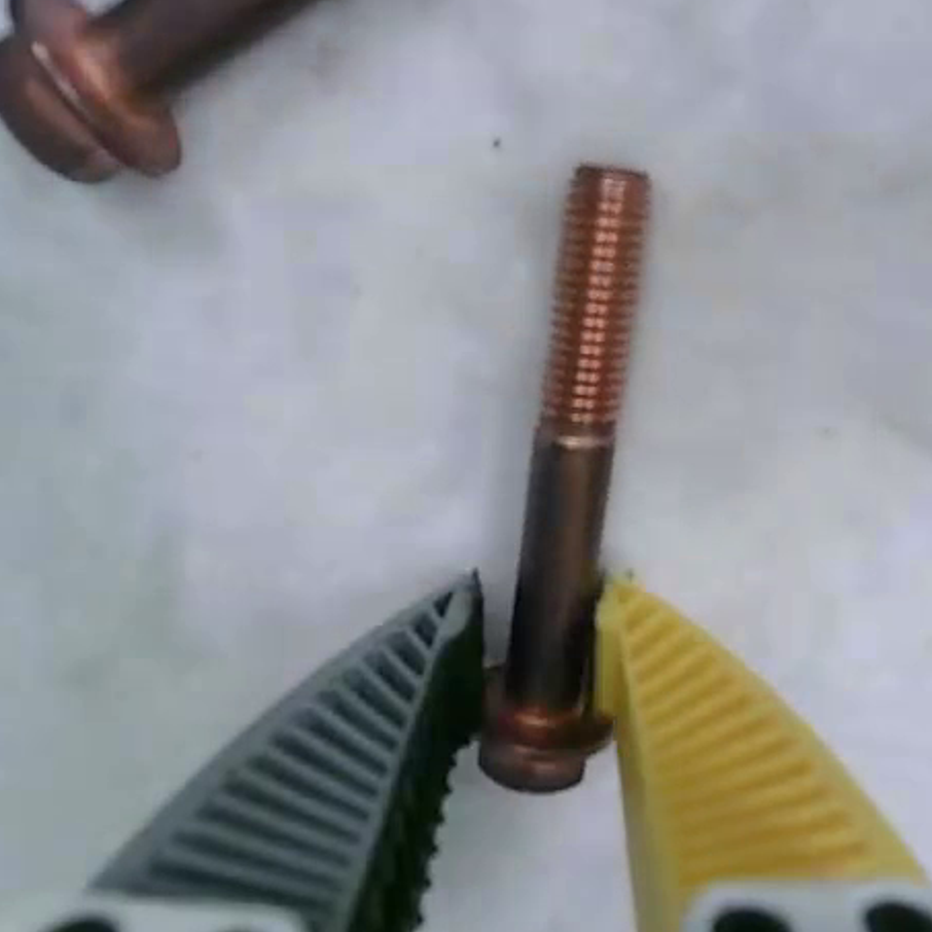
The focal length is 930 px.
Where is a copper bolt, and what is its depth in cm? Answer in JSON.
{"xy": [570, 461], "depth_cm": 10.5}
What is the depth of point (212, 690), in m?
0.13
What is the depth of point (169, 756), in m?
0.13
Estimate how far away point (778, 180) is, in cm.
9.8
